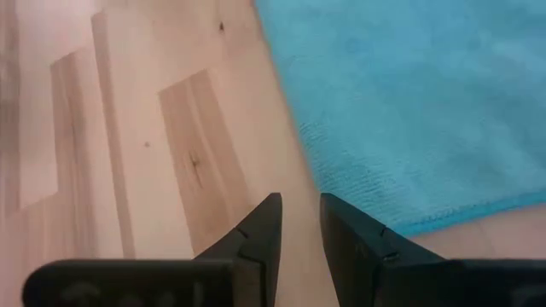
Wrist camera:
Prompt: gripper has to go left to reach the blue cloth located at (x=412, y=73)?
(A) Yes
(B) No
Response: B

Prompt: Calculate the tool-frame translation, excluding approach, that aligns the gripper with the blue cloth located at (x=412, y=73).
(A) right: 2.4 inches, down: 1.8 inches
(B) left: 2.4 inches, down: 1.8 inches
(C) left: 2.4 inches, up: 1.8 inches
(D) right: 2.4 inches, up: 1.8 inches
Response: D

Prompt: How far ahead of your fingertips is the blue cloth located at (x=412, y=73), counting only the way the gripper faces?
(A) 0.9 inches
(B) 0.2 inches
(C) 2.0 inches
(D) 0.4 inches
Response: C

